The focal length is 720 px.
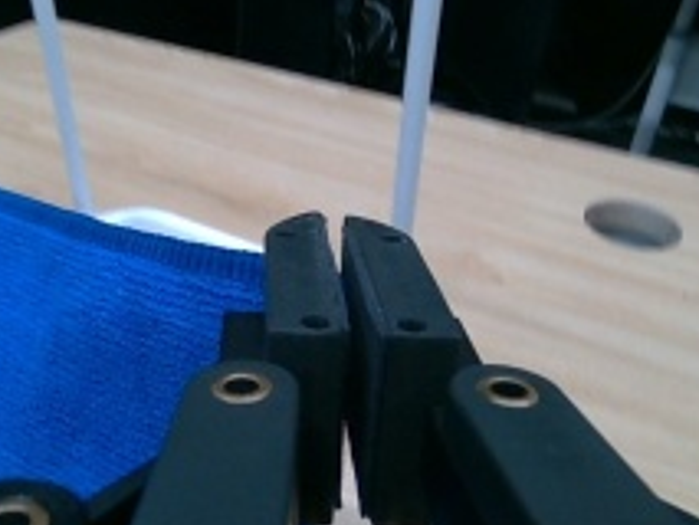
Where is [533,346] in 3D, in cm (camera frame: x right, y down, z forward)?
(7.8, 3.6, 31.7)

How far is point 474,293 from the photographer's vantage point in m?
0.345

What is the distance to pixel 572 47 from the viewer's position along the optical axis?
1922 mm

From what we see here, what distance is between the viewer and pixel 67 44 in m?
0.603

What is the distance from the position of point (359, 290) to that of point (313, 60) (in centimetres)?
160.5

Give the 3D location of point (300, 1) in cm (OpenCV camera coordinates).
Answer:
(-10.9, -56.7, 153.7)

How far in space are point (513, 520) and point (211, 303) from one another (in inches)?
2.87

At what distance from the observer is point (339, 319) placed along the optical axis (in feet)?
0.267

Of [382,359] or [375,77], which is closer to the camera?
[382,359]

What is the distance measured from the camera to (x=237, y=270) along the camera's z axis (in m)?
0.117

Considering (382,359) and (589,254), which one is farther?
(589,254)

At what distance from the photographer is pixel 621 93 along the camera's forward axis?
1890 millimetres

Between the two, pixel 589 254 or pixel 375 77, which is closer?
pixel 589 254

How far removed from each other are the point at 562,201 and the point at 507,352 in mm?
141

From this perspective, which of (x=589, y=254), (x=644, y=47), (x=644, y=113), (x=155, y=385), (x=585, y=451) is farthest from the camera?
(x=644, y=47)

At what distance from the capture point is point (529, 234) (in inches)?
15.30

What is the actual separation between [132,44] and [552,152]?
0.369m

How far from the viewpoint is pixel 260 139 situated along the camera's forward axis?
465 mm

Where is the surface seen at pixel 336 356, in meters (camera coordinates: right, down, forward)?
(-0.002, 0.010, 0.080)

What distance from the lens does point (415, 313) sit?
3.22 inches

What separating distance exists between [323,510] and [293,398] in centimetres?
2.1

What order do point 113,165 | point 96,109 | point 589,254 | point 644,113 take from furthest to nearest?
point 644,113
point 96,109
point 113,165
point 589,254

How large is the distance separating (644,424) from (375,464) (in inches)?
9.22
